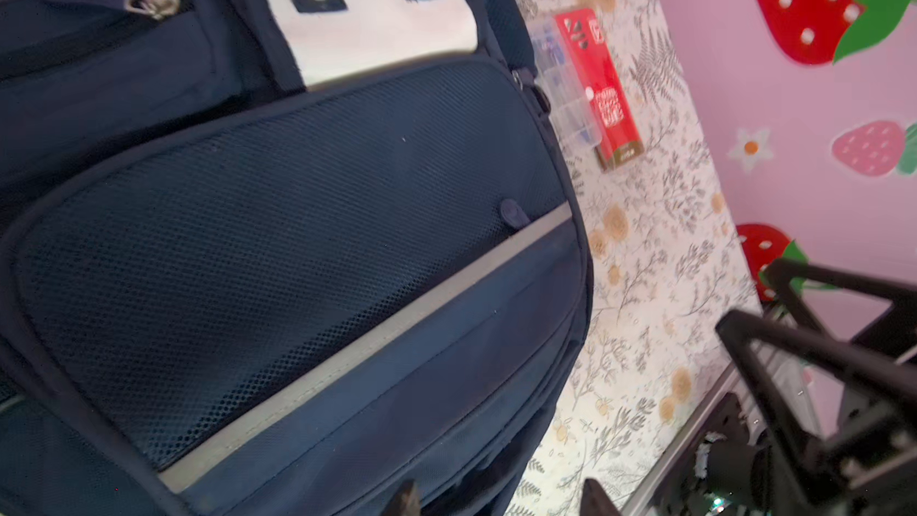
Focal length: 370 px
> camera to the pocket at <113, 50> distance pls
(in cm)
about 14.8 cm
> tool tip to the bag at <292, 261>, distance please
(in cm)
about 13.1 cm
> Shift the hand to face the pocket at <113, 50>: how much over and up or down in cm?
left by 15.4 cm / up by 10.2 cm
